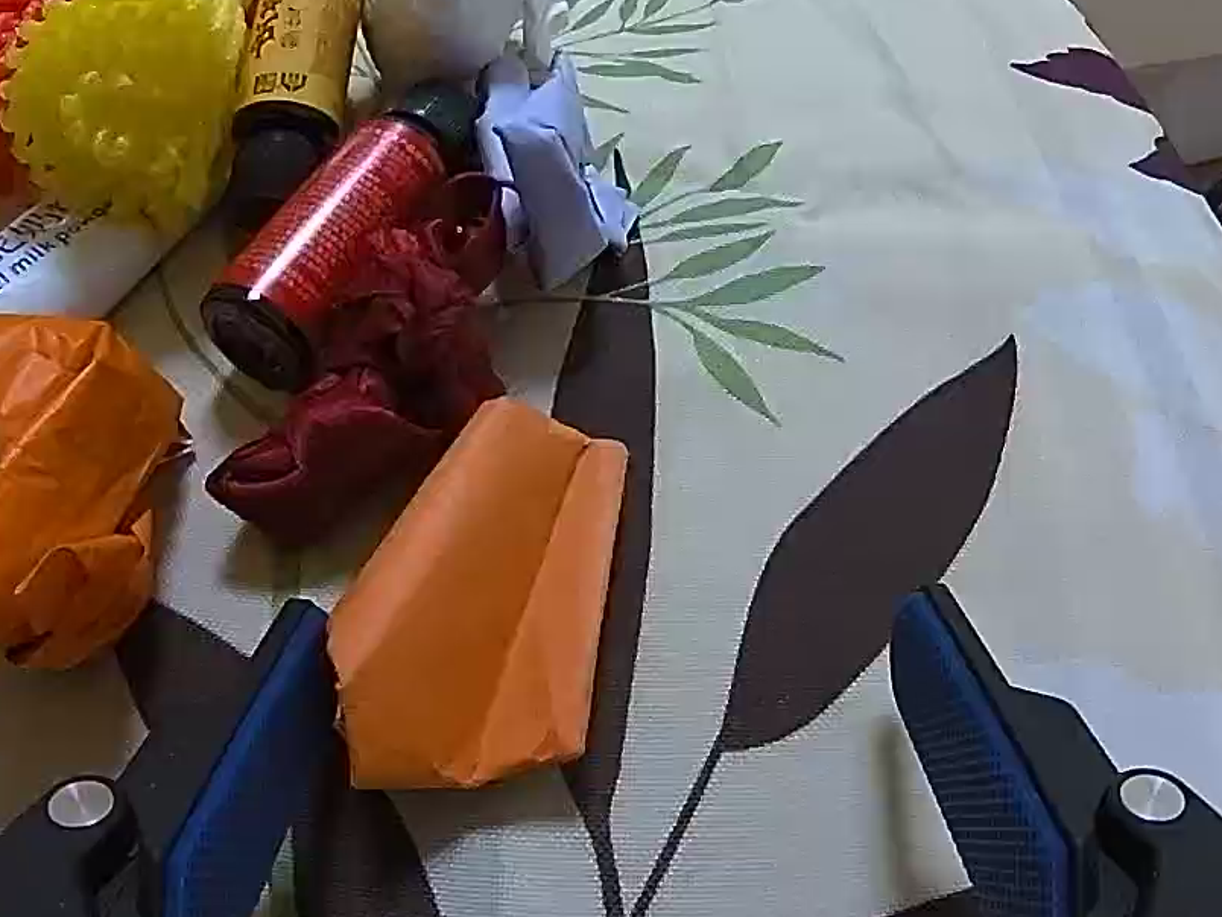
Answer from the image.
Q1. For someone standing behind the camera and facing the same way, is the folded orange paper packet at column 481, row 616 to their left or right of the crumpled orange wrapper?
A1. Right.

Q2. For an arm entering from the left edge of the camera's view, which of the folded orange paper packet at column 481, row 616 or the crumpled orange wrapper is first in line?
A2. The crumpled orange wrapper.

